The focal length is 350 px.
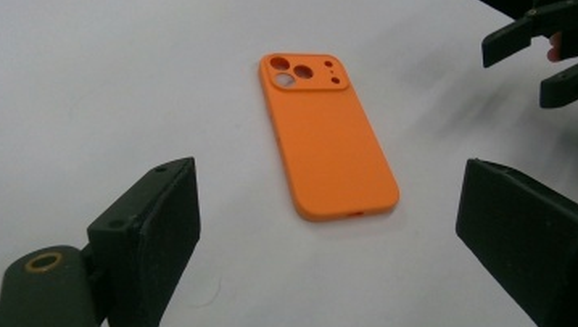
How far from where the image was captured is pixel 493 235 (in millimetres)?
88

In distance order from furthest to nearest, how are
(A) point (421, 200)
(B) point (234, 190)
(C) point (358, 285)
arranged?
(A) point (421, 200)
(B) point (234, 190)
(C) point (358, 285)

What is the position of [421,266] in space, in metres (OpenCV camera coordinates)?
(0.085, 0.067, 0.223)

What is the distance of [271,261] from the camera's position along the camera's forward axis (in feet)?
0.672

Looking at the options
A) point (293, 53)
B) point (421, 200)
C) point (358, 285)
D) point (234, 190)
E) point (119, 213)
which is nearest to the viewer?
point (119, 213)

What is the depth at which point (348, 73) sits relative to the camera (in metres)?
0.323

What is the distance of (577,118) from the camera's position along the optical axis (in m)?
0.351

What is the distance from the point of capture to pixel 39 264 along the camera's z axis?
64 mm

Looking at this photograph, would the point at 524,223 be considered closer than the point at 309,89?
Yes

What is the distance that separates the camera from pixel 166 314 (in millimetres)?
177

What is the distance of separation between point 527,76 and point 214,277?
38.7 centimetres

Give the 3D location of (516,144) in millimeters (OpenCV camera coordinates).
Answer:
(205, -17, 312)

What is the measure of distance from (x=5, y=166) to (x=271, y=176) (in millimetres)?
159

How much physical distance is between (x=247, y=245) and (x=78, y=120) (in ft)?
0.467

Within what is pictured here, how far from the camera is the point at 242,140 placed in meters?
0.253

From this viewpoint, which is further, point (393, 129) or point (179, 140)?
point (393, 129)

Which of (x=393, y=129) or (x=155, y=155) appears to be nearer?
(x=155, y=155)

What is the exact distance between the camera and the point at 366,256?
21.9 cm

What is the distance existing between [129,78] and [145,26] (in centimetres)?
6.5

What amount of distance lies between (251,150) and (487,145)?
208 mm

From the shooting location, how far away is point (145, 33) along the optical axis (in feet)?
0.974

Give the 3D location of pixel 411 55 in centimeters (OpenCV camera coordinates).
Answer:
(12.6, -11.1, 36.1)

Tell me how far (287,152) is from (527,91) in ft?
0.941
